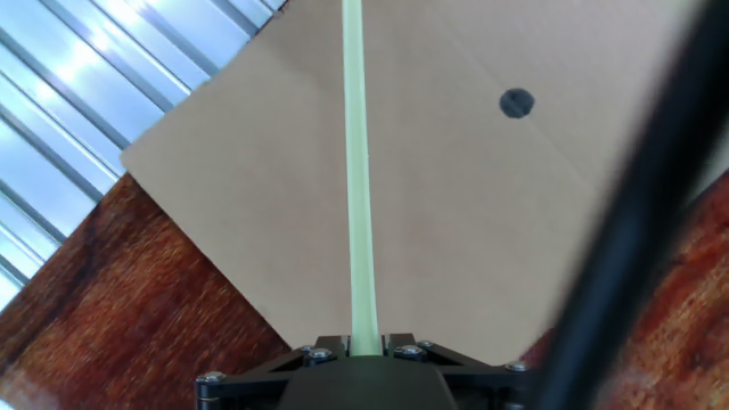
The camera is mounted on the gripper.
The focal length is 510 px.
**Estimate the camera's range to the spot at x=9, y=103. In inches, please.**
14.1 inches

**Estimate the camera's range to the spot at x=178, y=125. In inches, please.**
14.0 inches

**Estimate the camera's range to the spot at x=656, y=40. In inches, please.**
14.0 inches

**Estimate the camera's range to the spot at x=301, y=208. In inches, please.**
14.0 inches

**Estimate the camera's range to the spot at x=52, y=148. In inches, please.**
14.2 inches

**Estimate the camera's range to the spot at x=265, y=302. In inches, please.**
14.1 inches

